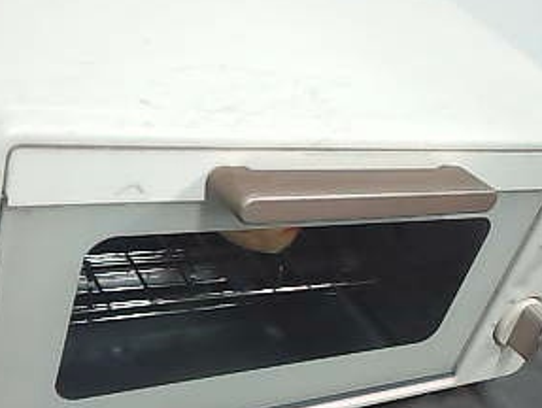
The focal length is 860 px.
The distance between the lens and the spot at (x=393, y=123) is fifteen inches.
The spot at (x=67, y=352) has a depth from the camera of fourteen inches.
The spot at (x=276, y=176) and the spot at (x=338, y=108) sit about two inches from each other.
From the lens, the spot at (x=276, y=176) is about thirteen inches away.
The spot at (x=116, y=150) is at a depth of twelve inches.
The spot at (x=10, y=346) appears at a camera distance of thirteen inches.
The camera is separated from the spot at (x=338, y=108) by fifteen inches.
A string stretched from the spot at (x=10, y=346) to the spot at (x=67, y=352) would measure one inch.
